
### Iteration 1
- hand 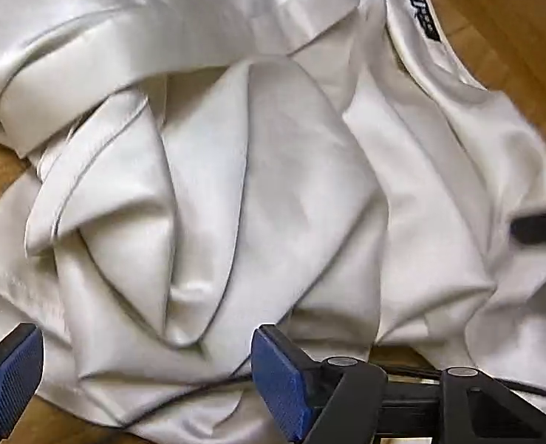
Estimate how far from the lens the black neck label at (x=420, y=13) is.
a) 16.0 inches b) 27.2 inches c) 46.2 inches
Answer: a
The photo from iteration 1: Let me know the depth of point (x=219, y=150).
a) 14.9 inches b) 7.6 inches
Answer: b

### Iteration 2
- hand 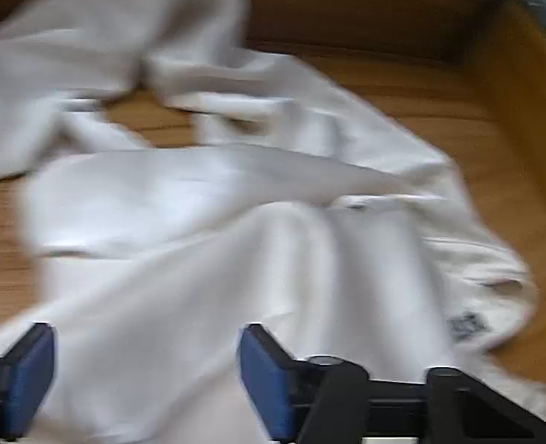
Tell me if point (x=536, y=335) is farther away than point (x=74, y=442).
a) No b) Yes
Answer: b
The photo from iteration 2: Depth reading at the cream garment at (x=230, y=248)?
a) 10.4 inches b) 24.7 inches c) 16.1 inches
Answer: a
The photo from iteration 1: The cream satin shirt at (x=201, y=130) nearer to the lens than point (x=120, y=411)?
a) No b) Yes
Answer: a
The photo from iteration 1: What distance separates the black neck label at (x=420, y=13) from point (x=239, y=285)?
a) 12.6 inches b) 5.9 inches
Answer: a
